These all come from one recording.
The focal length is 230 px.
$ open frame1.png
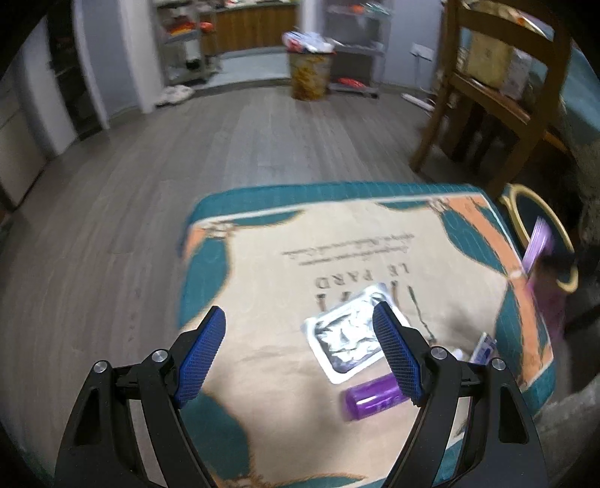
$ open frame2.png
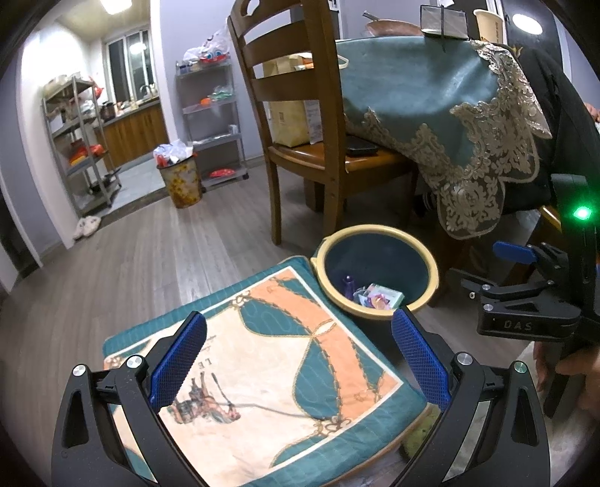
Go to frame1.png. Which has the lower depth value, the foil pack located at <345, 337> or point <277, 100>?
foil pack located at <345, 337>
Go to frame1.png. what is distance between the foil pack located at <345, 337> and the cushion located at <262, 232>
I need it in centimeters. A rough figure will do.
15
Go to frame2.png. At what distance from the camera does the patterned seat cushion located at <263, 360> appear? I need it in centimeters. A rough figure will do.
35
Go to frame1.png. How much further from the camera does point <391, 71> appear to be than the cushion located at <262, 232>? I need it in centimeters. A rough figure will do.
88
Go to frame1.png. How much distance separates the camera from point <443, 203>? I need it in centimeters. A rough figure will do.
32
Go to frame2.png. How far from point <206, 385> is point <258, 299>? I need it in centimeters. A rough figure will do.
20
